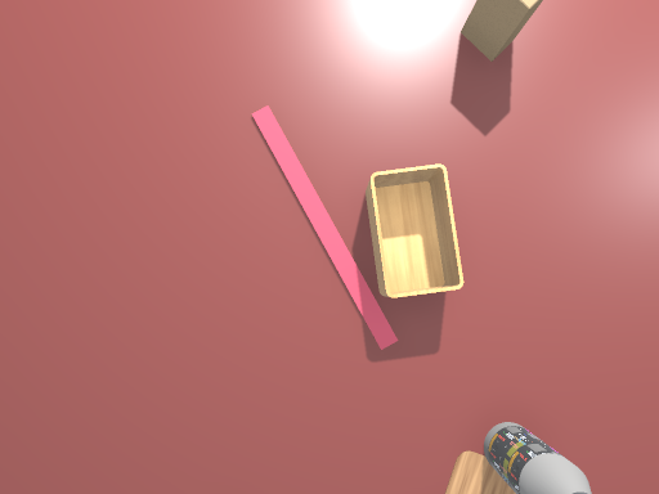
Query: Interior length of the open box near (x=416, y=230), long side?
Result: 112 millimetres
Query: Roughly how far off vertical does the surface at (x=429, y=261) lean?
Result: 90°
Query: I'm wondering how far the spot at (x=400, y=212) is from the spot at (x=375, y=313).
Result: 109 millimetres
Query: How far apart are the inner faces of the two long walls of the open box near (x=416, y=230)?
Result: 65 millimetres
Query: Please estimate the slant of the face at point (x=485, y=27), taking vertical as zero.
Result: 0°
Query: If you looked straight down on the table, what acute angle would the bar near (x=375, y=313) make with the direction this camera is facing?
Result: 27°
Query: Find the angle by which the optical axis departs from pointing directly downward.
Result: 4°
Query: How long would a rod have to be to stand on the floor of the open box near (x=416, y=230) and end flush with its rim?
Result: 64 millimetres
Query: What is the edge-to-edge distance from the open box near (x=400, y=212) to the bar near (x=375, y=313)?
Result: 8 millimetres
